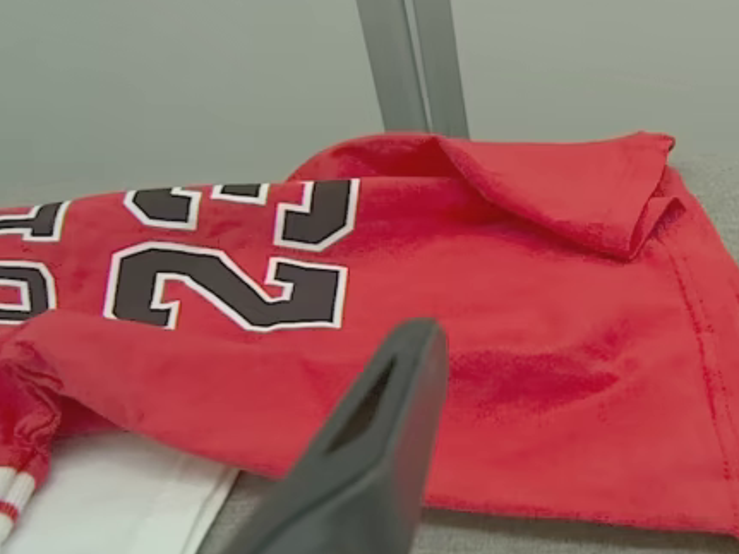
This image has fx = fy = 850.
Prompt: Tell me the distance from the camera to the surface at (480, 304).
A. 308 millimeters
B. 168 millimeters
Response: A. 308 millimeters

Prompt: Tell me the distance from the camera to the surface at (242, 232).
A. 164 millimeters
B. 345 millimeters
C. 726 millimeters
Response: B. 345 millimeters

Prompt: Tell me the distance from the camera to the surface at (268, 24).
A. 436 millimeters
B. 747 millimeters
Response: B. 747 millimeters

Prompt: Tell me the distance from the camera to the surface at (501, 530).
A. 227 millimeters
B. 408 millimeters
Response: A. 227 millimeters

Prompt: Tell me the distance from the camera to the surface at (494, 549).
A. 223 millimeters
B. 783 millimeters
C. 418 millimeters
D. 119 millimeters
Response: A. 223 millimeters

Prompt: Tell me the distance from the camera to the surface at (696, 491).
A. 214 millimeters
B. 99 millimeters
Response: A. 214 millimeters

